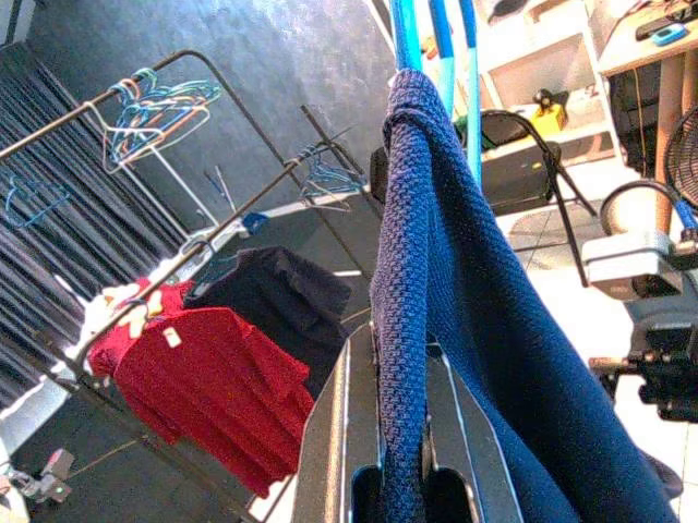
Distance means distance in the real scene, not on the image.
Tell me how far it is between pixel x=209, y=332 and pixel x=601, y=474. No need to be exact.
1.04 meters
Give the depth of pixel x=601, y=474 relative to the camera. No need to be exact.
0.10 meters
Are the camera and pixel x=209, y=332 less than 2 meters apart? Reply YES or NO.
YES
